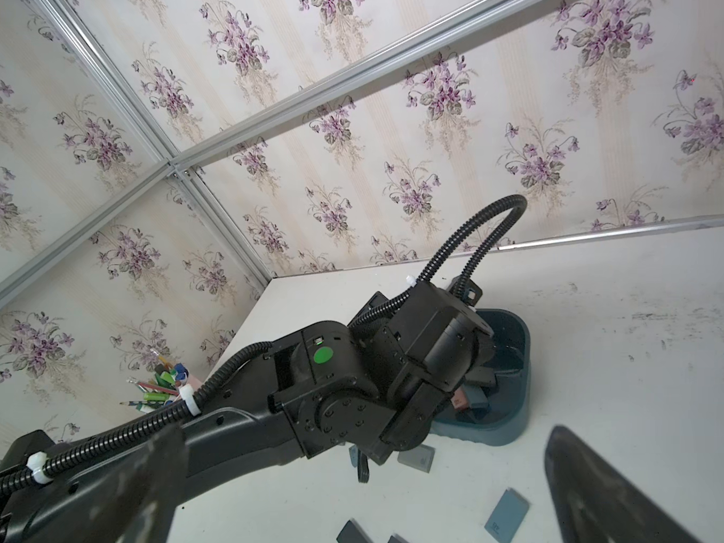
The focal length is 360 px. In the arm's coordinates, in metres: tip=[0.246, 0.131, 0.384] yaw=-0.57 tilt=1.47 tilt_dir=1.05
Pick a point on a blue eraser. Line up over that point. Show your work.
Blue eraser: pixel (510, 511)
Where the gripper would land: below the picture
Error right in the picture: about -0.012 m
Error up in the picture: about 0.126 m
Picture right, in the arm's axes = (cos(yaw), sin(yaw)) = (cos(-0.57), sin(-0.57)) = (0.842, -0.540)
Picture up, in the arm's axes = (-sin(yaw), cos(yaw)) = (0.540, 0.842)
Move = error right * picture right + error up * picture up = -0.012 * (0.842, -0.540) + 0.126 * (0.540, 0.842) = (0.058, 0.113) m
New position = tip + move = (0.246, 0.131) + (0.058, 0.113) = (0.304, 0.244) m
Length of the move = sqrt(0.058^2 + 0.113^2) = 0.127 m
Lined up before the move (within 0.02 m)? 0.127 >= 0.02, so no
